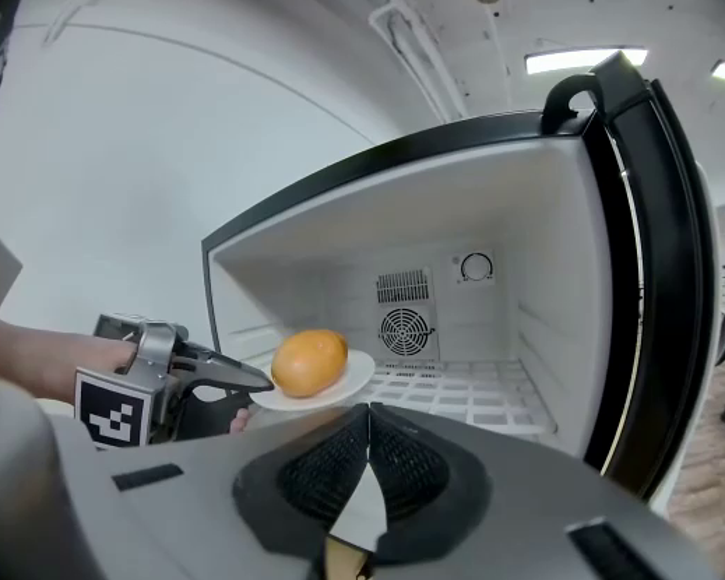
viewer distance to the orange fruit at (308, 359): 195mm
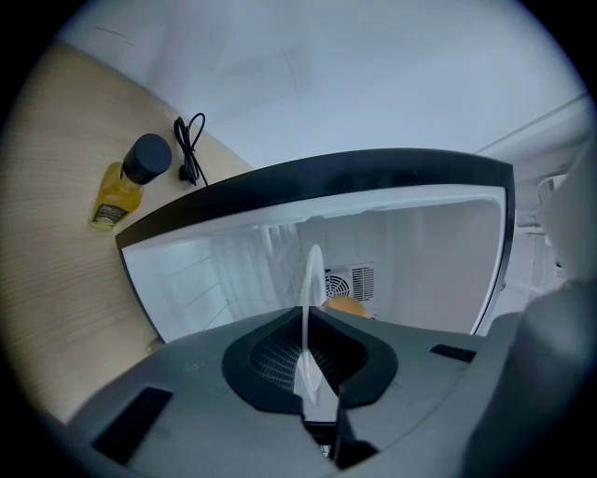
viewer distance to the spot at pixel (302, 311): 99mm
